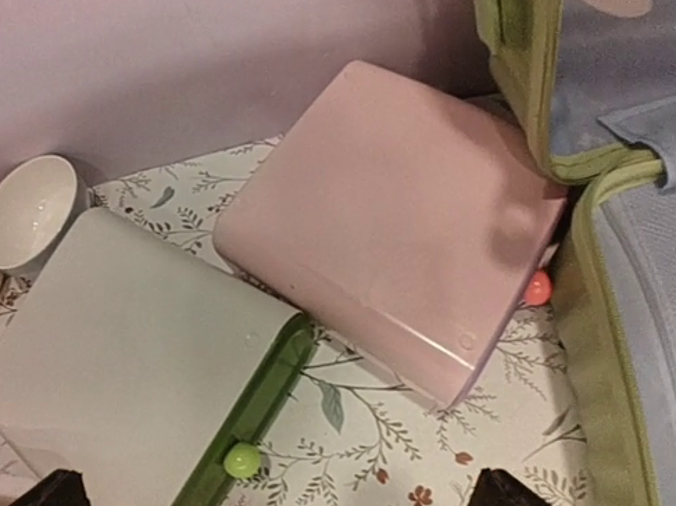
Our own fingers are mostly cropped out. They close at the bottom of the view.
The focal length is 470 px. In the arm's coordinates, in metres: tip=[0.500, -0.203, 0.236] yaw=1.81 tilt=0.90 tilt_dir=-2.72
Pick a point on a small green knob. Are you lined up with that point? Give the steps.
Small green knob: pixel (243, 459)
Spot straight below the gripper: (353, 477)
Gap right in the picture ≈ -0.064 m
Gap up in the picture ≈ 0.012 m
Picture right, in the arm's axes = (cos(yaw), sin(yaw)) = (cos(1.81), sin(1.81)) = (-0.237, 0.972)
Picture up, in the arm's axes = (-sin(yaw), cos(yaw)) = (-0.972, -0.237)
Move = gap right · picture right + gap up · picture up = -0.064 · (-0.237, 0.972) + 0.012 · (-0.972, -0.237) = (0.004, -0.065) m
Goal = tip + move = (0.500, -0.203) + (0.004, -0.065) = (0.504, -0.268) m
Distance to move = √(0.004² + (-0.065)²) = 0.065 m
Lined up (within 0.02 m)? 0.065 ≥ 0.02, so no
